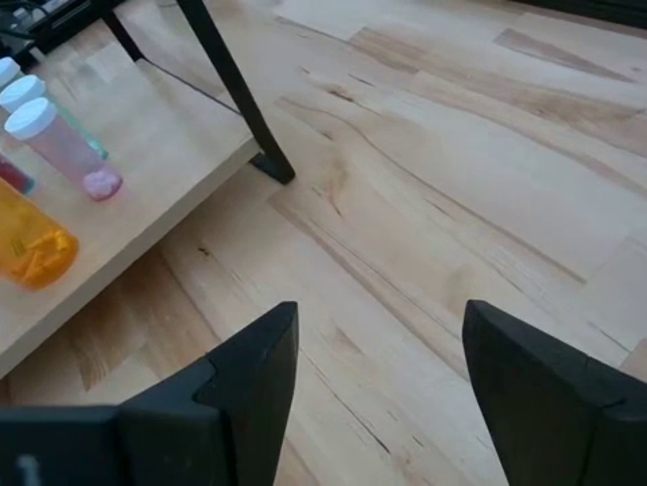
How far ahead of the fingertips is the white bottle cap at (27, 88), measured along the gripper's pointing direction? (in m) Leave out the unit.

0.178

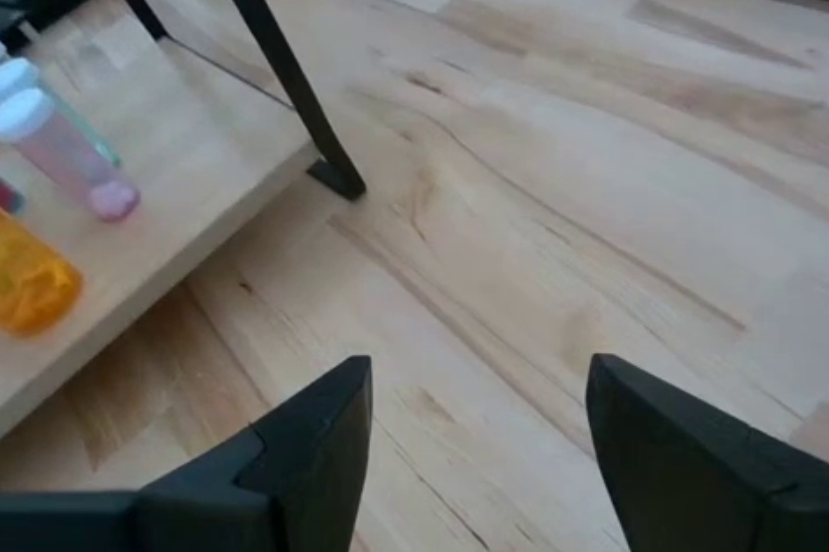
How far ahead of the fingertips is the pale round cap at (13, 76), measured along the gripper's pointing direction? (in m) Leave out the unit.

0.178

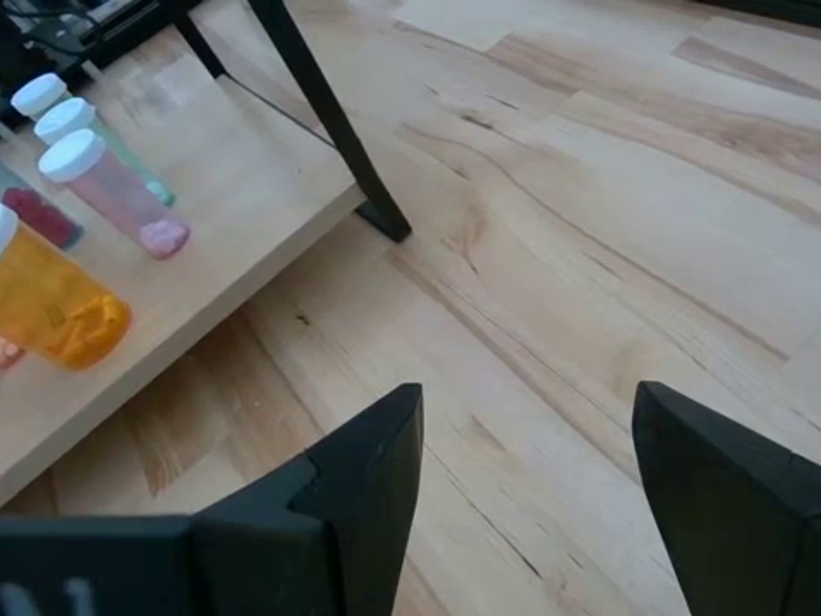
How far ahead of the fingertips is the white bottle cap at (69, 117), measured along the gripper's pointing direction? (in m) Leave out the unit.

0.177

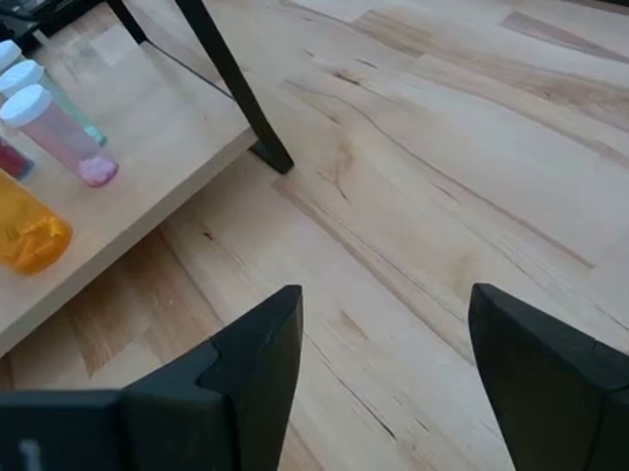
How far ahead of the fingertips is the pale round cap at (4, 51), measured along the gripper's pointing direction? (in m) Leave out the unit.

0.220

